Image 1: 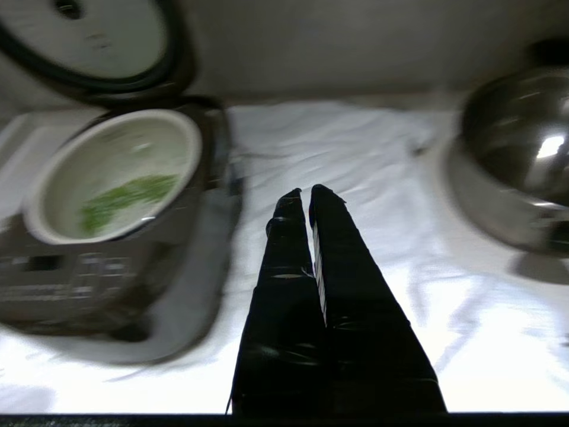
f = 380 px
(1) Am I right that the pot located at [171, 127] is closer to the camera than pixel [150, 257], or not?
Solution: No.
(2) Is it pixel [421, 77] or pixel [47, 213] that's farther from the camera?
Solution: Pixel [421, 77].
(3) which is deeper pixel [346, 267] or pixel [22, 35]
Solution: Pixel [22, 35].
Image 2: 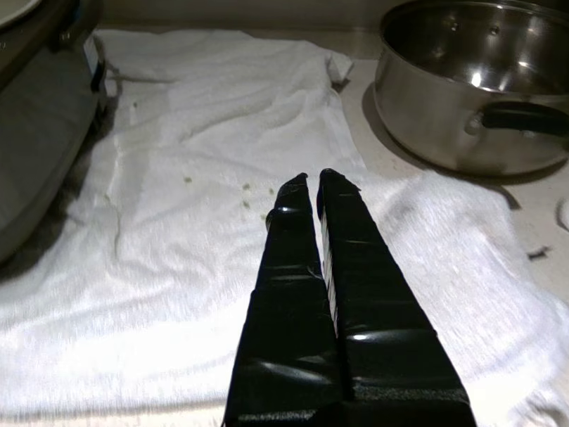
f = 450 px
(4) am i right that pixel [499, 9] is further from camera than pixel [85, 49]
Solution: Yes.
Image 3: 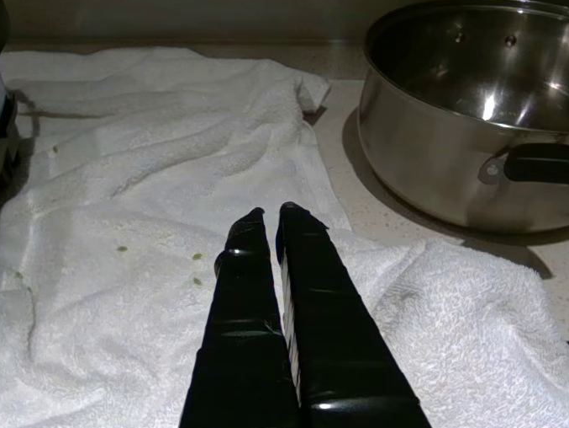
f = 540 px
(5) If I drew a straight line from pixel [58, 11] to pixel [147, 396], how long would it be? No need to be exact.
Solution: 0.52 m.
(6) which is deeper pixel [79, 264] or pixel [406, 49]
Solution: Pixel [406, 49].
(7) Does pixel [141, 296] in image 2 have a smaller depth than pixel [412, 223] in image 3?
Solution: Yes.
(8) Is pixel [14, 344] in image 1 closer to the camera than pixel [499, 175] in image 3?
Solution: No.
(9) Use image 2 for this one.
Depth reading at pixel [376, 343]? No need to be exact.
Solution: 0.08 m.
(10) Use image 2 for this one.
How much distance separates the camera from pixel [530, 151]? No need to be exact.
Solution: 0.45 m.
